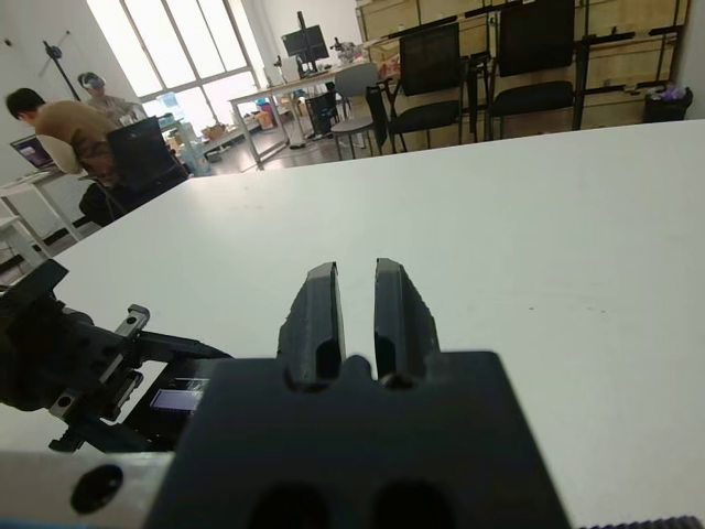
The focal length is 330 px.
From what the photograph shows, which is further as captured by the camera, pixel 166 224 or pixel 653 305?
pixel 166 224

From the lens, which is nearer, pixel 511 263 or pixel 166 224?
pixel 511 263

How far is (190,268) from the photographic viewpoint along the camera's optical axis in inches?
18.75

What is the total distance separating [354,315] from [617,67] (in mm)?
2818

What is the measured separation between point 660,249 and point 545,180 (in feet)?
0.623

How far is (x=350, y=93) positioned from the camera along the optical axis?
253.5 cm

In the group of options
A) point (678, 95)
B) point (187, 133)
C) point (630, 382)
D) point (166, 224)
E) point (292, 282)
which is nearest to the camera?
point (630, 382)

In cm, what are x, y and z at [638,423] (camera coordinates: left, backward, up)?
(-15.0, -17.6, -7.7)

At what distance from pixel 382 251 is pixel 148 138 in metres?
2.270

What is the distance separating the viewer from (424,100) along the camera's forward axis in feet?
8.363

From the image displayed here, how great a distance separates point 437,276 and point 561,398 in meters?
0.154

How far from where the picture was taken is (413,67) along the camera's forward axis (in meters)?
2.443

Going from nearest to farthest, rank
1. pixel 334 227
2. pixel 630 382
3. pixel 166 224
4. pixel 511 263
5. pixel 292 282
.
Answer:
pixel 630 382 → pixel 511 263 → pixel 292 282 → pixel 334 227 → pixel 166 224

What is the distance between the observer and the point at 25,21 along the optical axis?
2.622 meters

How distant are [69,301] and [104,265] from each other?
0.115 metres

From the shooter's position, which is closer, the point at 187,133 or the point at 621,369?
the point at 621,369

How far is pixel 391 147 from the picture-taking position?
2657 mm

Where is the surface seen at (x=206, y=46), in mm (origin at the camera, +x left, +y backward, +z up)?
(2024, -4158, 3032)

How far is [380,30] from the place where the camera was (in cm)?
281.6

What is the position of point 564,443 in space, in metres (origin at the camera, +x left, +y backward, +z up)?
(-0.110, -0.178, -0.088)

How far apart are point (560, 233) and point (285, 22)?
5059 mm

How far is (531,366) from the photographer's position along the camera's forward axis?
0.220 m

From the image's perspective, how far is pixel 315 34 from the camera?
347.3 cm
